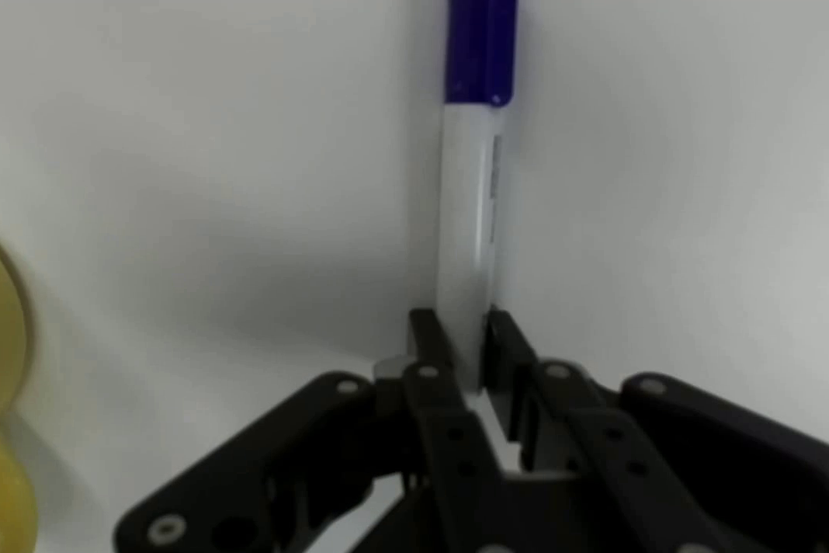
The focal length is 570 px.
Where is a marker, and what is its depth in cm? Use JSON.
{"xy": [466, 134], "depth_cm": 14.6}
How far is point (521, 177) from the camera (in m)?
0.160
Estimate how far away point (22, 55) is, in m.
0.154
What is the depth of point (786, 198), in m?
0.160
